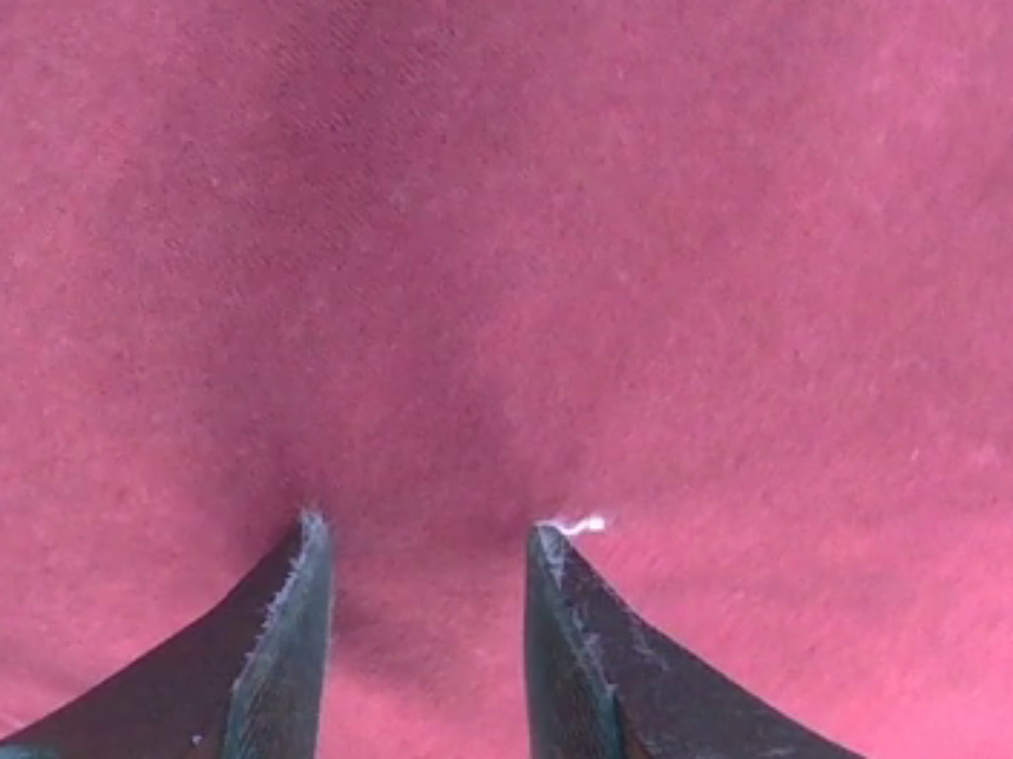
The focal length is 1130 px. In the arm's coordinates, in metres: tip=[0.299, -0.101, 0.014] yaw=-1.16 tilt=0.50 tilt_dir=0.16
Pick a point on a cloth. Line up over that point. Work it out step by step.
Cloth: at (752, 136)
Going straight down, the gripper lands at: (417, 539)
Error right in the image ≈ 0.041 m
Error up in the image ≈ 0.054 m
Image right, in the arm's axes = (cos(yaw), sin(yaw)) = (cos(-1.16), sin(-1.16)) = (0.399, -0.917)
Image up, in the arm's axes = (-sin(yaw), cos(yaw)) = (0.917, 0.399)
Move = error right * image right + error up * image up = 0.041 * (0.399, -0.917) + 0.054 * (0.917, 0.399) = (0.066, -0.016) m
Goal = tip + move = (0.299, -0.101) + (0.066, -0.016) = (0.365, -0.117) m
Distance to move = sqrt(0.066^2 + (-0.016)^2) = 0.068 m
Lined up already (within 0.02 m)? 0.068 >= 0.02, so no
